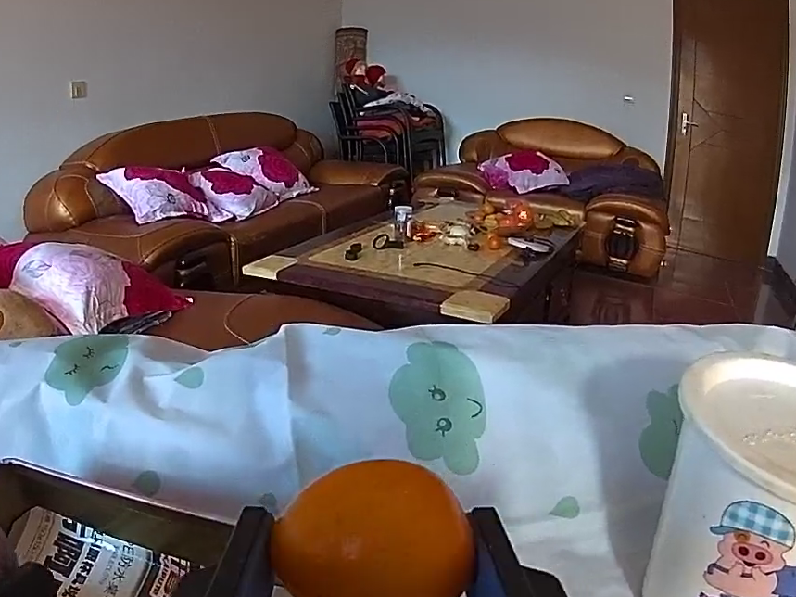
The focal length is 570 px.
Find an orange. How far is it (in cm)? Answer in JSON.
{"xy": [372, 545], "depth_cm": 9.9}
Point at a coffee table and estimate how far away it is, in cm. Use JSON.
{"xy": [423, 266], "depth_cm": 164.4}
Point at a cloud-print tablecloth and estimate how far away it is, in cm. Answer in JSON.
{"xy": [451, 404], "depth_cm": 25.6}
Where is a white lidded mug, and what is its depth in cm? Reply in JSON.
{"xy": [785, 516], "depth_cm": 12.5}
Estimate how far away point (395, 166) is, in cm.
354.8
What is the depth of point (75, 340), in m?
0.28
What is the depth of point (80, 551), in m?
0.22
